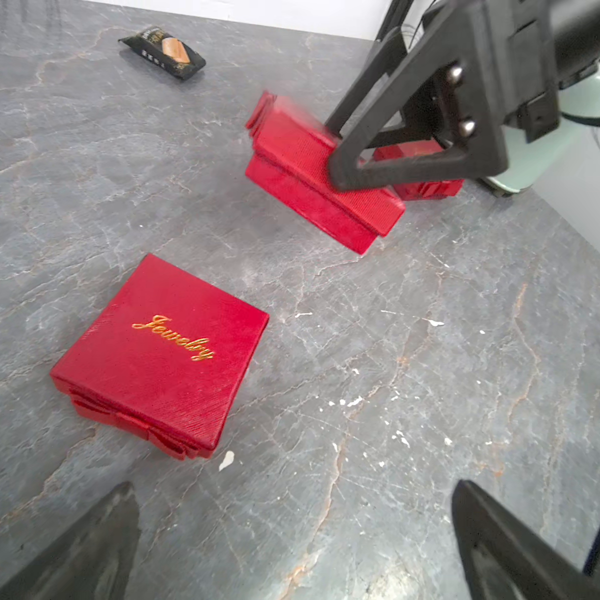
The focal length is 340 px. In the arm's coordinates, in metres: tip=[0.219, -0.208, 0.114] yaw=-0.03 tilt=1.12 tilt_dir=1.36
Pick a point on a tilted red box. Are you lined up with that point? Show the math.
Tilted red box: at (311, 207)
Where the gripper would land if it went straight down: (221, 524)
Gap right in the image ≈ 0.014 m
Gap up in the image ≈ 0.131 m
Image right, in the arm's axes = (cos(yaw), sin(yaw)) = (cos(-0.03), sin(-0.03)) = (1.000, -0.030)
Image up, in the arm's axes = (-sin(yaw), cos(yaw)) = (0.030, 1.000)
Move = gap right × image right + gap up × image up = 0.014 × (1.000, -0.030) + 0.131 × (0.030, 1.000) = (0.018, 0.131) m
Goal = tip + move = (0.219, -0.208) + (0.018, 0.131) = (0.237, -0.077) m
Length of the move = √(0.018² + 0.131²) = 0.132 m
Lined up (within 0.02 m)? 0.132 ≥ 0.02, so no
